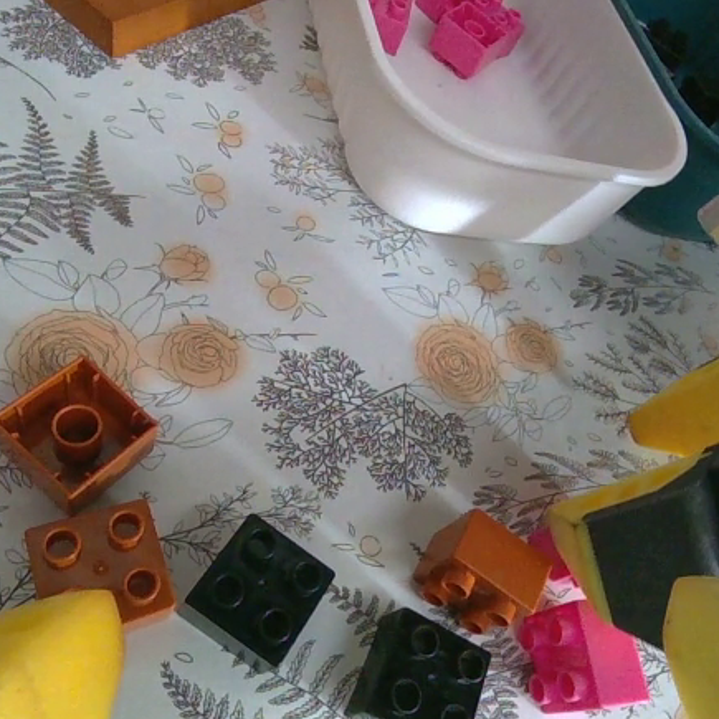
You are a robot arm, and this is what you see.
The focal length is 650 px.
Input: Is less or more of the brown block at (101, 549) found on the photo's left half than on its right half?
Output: more
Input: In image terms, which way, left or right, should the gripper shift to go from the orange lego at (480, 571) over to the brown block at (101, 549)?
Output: left
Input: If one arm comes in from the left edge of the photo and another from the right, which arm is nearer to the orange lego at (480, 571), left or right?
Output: right
